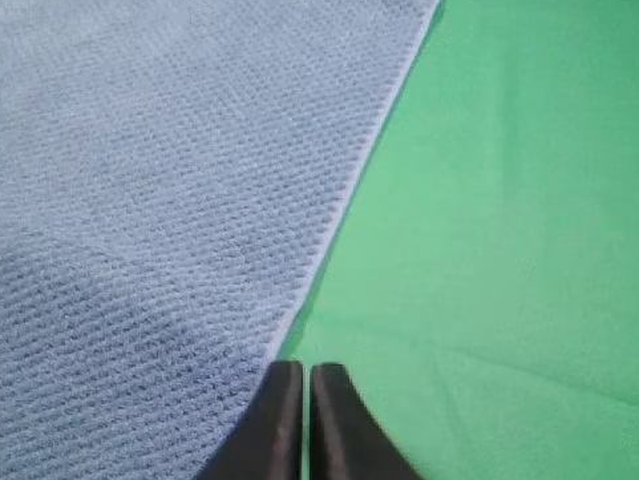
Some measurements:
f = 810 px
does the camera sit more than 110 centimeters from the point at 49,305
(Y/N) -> N
